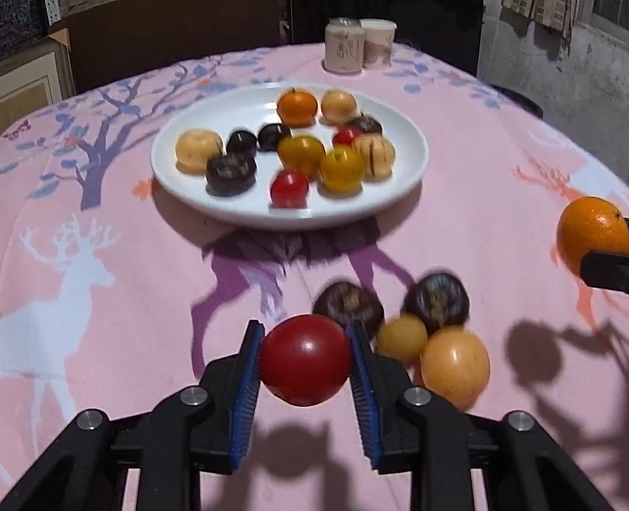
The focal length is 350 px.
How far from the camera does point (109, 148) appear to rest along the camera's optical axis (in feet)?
1.140

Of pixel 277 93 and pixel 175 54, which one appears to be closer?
pixel 277 93

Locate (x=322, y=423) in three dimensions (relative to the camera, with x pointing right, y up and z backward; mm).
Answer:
(5, -89, -169)

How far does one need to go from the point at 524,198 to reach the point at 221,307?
0.305 m

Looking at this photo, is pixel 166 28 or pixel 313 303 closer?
pixel 313 303

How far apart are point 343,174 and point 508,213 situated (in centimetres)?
16.5

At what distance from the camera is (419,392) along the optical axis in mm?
79

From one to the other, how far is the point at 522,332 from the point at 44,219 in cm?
42.1

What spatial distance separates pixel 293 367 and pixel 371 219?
0.195 meters

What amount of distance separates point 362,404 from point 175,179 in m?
0.252

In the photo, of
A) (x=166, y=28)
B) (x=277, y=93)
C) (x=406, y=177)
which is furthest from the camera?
(x=166, y=28)

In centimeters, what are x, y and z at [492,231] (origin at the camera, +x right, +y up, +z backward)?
(15.5, 2.0, -27.3)

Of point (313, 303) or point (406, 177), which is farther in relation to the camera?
point (406, 177)

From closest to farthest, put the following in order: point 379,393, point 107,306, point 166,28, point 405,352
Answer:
point 379,393 < point 405,352 < point 107,306 < point 166,28

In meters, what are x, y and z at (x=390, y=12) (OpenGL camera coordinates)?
(0.328, 1.016, -1.169)

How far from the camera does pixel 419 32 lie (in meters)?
1.276

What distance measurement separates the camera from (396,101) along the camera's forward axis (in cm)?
45.1

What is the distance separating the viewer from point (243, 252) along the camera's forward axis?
249 millimetres

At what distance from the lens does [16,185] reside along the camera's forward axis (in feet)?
0.980

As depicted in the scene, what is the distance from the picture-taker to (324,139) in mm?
351

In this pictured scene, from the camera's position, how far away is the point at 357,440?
0.163 meters

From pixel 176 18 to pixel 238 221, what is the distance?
4.024 feet

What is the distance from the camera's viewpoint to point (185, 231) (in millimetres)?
261
